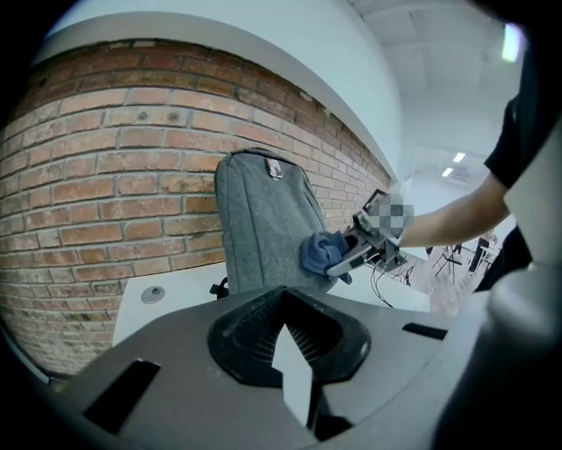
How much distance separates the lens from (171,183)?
0.28 m

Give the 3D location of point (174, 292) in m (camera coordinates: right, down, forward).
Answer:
(-0.282, 0.179, 0.262)

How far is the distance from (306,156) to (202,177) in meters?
0.43

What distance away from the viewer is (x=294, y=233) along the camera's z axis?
0.27 meters

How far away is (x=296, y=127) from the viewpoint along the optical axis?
46.3 centimetres

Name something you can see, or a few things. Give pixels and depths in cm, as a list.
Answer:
- backpack (258, 221): 24.1 cm
- cloth (323, 253): 23.9 cm

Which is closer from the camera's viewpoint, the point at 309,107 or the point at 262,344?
the point at 262,344

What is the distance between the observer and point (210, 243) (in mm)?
389

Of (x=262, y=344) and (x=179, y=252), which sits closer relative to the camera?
(x=262, y=344)

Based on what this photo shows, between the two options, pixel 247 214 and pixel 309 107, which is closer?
pixel 247 214

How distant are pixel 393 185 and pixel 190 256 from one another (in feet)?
8.25

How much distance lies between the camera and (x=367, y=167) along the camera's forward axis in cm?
98.1

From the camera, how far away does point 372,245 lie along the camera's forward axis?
203 millimetres

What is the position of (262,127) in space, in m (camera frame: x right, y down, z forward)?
(-0.069, -0.321, 0.387)

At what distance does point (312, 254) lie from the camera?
0.25m

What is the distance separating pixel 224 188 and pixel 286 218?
0.14 m

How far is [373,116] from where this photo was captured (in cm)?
58.5

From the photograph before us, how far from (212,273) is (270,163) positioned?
37.6cm
